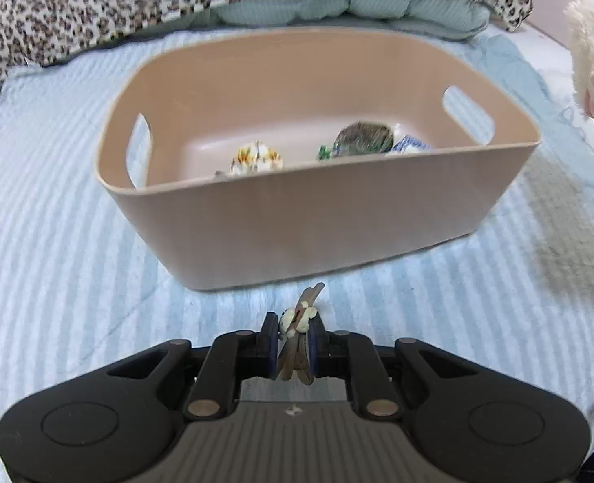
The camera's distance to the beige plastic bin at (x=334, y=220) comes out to 157 mm.
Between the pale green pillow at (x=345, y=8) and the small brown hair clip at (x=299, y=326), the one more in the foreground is the small brown hair clip.
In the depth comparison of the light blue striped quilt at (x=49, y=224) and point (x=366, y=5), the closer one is the light blue striped quilt at (x=49, y=224).
